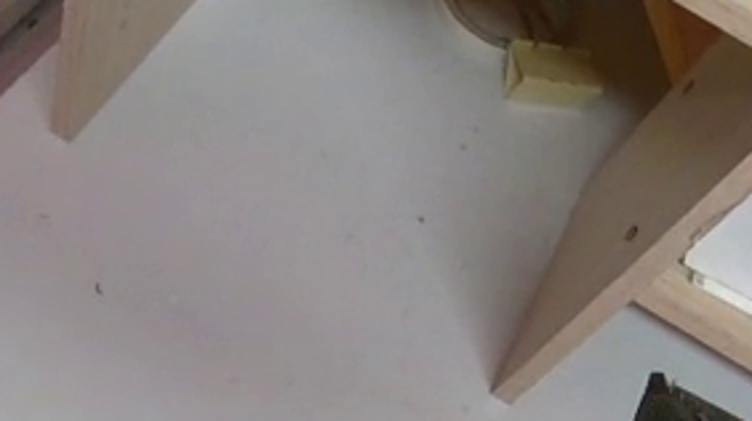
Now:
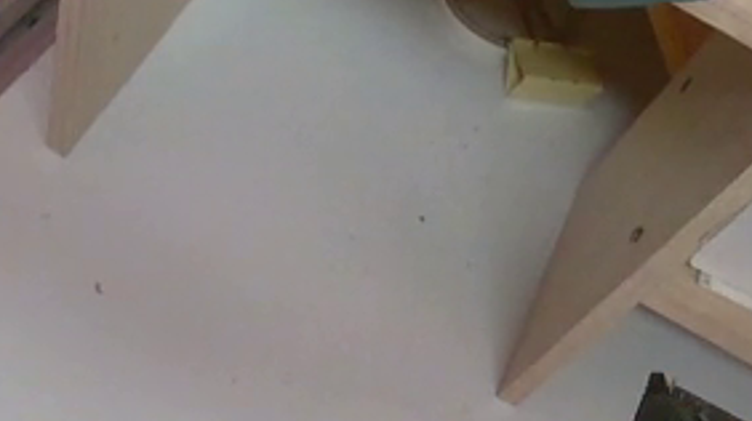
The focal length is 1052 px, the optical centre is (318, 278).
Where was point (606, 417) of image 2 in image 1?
[604, 418]
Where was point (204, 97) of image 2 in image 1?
[203, 98]
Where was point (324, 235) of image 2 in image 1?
[322, 236]
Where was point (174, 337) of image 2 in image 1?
[173, 337]
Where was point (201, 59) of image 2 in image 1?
[200, 61]
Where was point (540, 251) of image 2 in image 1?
[538, 252]
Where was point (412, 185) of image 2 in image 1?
[410, 186]
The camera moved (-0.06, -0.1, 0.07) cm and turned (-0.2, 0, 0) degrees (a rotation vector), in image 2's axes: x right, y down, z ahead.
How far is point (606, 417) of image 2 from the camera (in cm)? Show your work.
Same point in image 1: (604, 418)
Lens distortion: small
Corrected for the turn = (604, 418) rotated by (0.2, 0, 0) degrees = (604, 414)
Shift in y = 414 − 417 = -3 px, too small to triangulate
Estimated depth ≈ 51.8 cm
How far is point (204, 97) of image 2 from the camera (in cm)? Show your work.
Same point in image 1: (203, 98)
Lens distortion: small
Corrected for the turn = (203, 98) rotated by (0.2, 0, 0) degrees = (203, 94)
Shift in y = 94 − 97 = -3 px, too small to triangulate
Estimated depth ≈ 54.5 cm
